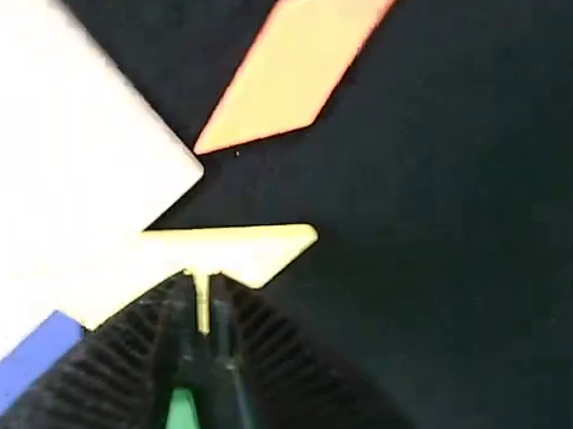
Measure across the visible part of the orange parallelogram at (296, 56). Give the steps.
True size ≈ 2.8 cm
Opposite edges: (259, 30), (337, 84)
Size in the image = sqrt((337 - 259)^2 + (84 - 30)^2) = 95 px
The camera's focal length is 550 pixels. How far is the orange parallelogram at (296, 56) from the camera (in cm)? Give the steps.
Depth = focal length * true size / size in the image = 550 * 2.8 / 95 = 16.2 cm
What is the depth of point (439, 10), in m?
0.16
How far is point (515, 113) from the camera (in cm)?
17.7
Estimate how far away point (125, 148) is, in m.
0.17
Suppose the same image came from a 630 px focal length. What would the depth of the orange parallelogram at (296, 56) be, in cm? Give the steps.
Depth = focal length * true size / size in the image = 630 * 2.8 / 95 = 18.6 cm
